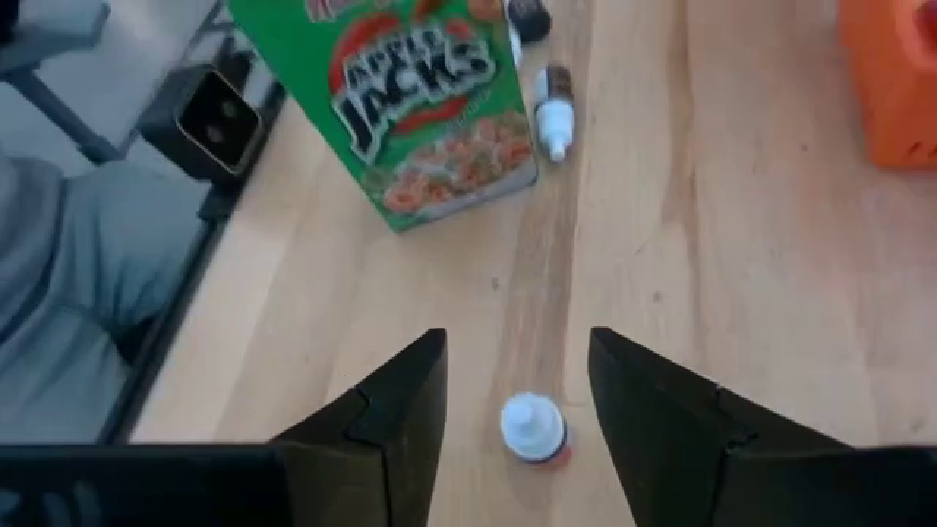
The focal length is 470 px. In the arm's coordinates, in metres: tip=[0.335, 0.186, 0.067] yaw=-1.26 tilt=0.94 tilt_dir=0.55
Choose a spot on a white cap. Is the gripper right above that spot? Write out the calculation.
White cap: pixel (533, 429)
Going straight down, the gripper lands at: (548, 393)
Error right in the picture ≈ -0.004 m
Error up in the picture ≈ -0.011 m
Picture right, in the arm's axes = (cos(yaw), sin(yaw)) = (cos(-1.26), sin(-1.26)) = (0.306, -0.952)
Picture up, in the arm's axes = (-sin(yaw), cos(yaw)) = (0.952, 0.306)
Move = error right * picture right + error up * picture up = -0.004 * (0.306, -0.952) + (-0.011) * (0.952, 0.306) = (-0.012, 0.000) m
Goal = tip + move = (0.335, 0.186) + (-0.012, 0.000) = (0.323, 0.186) m
Distance to move = sqrt((-0.012)^2 + 0.000^2) = 0.012 m
Lined up (within 0.02 m)? 0.012 < 0.02, so yes
